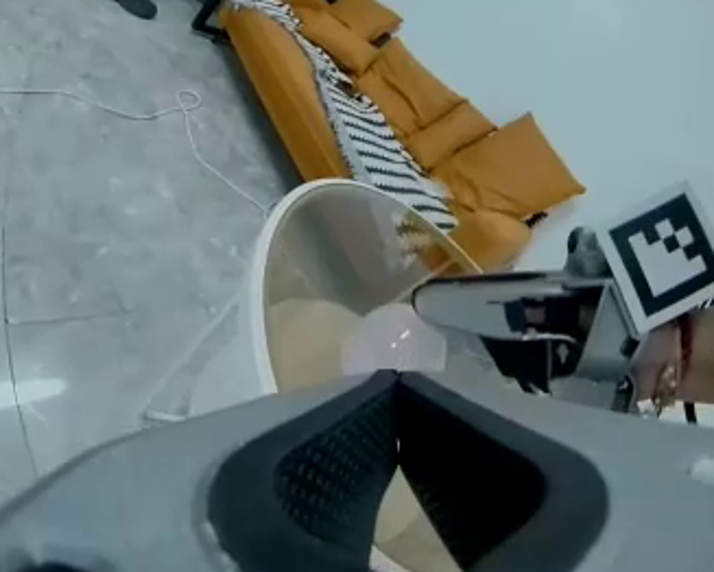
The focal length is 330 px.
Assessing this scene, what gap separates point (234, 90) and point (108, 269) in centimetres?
110.8

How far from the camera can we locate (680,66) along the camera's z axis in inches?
29.87

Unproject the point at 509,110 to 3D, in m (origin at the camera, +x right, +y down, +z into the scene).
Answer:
(0.669, -0.756, 1.212)

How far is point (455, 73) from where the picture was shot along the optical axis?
1.321 meters

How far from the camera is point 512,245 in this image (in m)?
0.805

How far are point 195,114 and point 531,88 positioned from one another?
138.4cm

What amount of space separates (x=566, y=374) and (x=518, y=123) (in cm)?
126.8

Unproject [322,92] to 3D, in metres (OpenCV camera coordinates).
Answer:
(-0.127, -0.620, 0.954)

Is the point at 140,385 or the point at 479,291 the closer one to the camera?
the point at 479,291

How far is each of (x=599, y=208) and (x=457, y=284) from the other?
1274mm

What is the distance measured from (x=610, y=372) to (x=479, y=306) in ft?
0.280

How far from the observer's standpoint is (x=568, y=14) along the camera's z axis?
96.1cm

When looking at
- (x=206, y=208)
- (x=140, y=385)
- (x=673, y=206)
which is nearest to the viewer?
(x=673, y=206)

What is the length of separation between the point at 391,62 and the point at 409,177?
2.296 ft

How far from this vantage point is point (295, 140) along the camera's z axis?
1.002m

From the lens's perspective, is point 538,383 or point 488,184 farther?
point 488,184

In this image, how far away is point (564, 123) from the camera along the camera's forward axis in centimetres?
109.3

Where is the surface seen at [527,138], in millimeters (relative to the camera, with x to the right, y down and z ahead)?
(663, -558, 1092)

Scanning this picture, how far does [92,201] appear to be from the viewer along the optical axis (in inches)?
25.42

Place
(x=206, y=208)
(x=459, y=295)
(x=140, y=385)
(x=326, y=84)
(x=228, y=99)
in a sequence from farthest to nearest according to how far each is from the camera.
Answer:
1. (x=228, y=99)
2. (x=326, y=84)
3. (x=206, y=208)
4. (x=140, y=385)
5. (x=459, y=295)

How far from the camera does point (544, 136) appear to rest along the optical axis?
1.148 meters

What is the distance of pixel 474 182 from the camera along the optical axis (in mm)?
1104

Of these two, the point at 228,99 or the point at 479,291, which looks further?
the point at 228,99
